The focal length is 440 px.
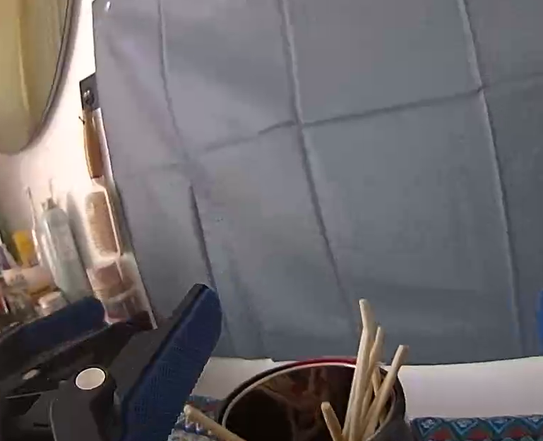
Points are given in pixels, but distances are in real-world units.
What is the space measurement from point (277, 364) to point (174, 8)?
52.3cm

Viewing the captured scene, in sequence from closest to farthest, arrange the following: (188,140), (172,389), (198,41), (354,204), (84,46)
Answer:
1. (172,389)
2. (354,204)
3. (198,41)
4. (188,140)
5. (84,46)

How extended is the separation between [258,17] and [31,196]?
671mm

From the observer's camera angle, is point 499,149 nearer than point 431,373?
Yes

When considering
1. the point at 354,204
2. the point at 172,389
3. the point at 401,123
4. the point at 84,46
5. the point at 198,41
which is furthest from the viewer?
the point at 84,46

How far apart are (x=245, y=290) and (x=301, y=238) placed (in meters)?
0.130

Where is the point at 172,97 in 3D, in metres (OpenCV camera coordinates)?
(-0.145, -0.168, 0.587)

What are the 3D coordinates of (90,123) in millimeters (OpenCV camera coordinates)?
(-324, -155, 699)

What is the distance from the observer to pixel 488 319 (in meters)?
0.425

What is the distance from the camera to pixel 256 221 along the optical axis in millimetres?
555

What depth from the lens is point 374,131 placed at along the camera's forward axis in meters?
0.440

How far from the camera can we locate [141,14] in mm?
592

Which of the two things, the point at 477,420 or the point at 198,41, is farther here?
the point at 198,41

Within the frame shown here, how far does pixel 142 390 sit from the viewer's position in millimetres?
83

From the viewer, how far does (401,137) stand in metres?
0.426

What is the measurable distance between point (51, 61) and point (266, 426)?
0.775 m

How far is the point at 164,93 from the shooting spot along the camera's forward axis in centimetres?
59.5

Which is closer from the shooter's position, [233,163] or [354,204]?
[354,204]

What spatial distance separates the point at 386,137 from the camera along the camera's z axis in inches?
17.10

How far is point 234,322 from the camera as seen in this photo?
0.629 m

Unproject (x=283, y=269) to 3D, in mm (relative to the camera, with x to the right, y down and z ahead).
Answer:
(14, 63, 552)

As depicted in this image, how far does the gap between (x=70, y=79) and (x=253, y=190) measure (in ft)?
1.527

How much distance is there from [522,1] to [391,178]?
231 millimetres
